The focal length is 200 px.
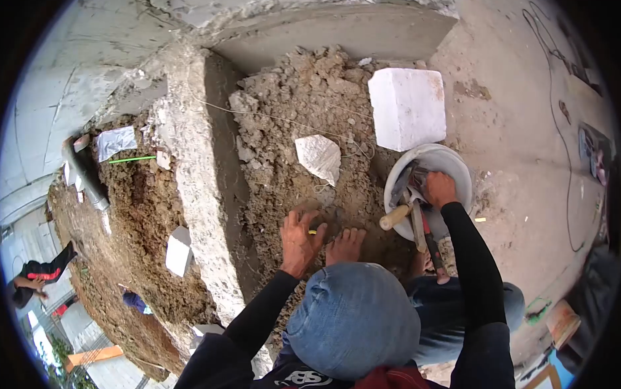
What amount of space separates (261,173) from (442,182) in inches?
18.02

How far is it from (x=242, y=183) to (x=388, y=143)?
14.90 inches

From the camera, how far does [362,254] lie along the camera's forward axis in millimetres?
607

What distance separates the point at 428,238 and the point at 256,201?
0.457 meters

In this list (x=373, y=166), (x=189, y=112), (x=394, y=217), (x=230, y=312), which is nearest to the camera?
(x=189, y=112)

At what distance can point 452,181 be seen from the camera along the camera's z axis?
1.476ft

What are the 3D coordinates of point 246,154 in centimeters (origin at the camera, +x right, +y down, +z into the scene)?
(-15.4, -9.6, 46.7)

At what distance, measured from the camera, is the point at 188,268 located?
690 mm

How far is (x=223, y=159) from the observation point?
1.351 feet

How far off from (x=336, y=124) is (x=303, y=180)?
17.3cm

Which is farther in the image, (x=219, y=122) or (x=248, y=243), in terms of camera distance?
(x=248, y=243)

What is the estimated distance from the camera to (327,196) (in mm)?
557

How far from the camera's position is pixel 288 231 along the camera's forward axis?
467 mm

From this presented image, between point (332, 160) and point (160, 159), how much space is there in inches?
24.20

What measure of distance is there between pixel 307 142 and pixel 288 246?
0.245m

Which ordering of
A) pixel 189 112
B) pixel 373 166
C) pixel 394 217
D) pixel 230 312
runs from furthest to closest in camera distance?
pixel 373 166 > pixel 230 312 > pixel 394 217 > pixel 189 112

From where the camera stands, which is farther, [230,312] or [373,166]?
[373,166]

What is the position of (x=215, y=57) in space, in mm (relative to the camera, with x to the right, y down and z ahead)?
(-212, -313, 346)

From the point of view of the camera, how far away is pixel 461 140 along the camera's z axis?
0.605 m

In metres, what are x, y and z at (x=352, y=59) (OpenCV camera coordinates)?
(0.120, -0.389, 0.484)

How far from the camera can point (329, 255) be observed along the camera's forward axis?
0.586m

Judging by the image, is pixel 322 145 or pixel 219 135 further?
pixel 322 145

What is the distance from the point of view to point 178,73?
0.324 meters
